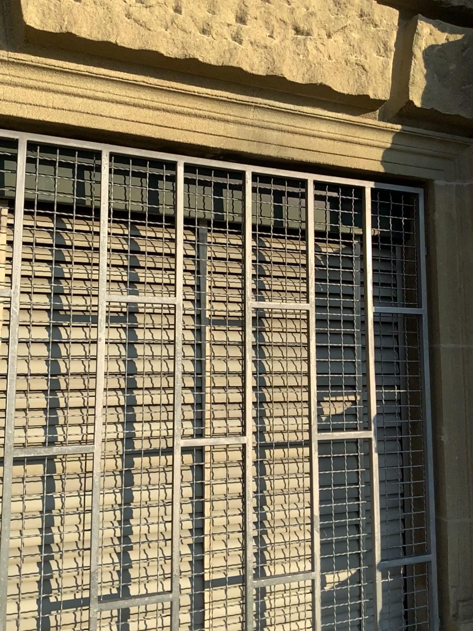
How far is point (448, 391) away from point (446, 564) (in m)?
0.49

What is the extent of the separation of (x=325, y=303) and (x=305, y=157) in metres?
0.44

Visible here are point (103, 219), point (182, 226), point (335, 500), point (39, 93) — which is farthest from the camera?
point (335, 500)

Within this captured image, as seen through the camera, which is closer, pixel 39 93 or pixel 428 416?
pixel 39 93

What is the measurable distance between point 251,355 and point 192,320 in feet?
0.67

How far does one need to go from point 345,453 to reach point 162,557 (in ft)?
2.01

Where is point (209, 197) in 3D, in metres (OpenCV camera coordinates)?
(-0.07, -0.31, 1.47)

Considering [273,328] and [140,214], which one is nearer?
[140,214]

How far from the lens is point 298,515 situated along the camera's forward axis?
146 centimetres

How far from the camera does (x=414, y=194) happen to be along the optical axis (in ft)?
5.39

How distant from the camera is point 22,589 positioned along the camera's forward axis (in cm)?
127

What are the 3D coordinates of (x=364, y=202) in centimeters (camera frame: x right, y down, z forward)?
(39, -32, 159)

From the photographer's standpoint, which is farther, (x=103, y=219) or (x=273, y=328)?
(x=273, y=328)

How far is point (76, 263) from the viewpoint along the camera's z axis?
4.51 feet

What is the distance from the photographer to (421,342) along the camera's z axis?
5.20ft

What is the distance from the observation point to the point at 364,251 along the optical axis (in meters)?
1.62

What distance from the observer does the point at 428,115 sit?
1.60 metres

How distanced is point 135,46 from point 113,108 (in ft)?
0.50

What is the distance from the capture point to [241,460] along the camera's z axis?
4.90 feet

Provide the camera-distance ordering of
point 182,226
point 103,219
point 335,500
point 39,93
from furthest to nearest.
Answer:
1. point 335,500
2. point 182,226
3. point 103,219
4. point 39,93

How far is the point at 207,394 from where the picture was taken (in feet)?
4.82

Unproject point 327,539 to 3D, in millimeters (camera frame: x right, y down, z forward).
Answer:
(273, 685, 1549)

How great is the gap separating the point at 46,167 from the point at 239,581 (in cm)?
122
